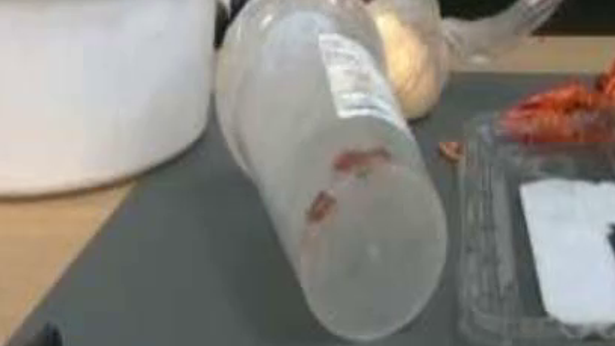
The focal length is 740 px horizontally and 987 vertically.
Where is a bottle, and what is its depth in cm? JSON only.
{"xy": [330, 145], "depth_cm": 27.1}
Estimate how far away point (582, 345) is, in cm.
26.4
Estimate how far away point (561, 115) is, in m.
0.445
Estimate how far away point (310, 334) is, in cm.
29.0
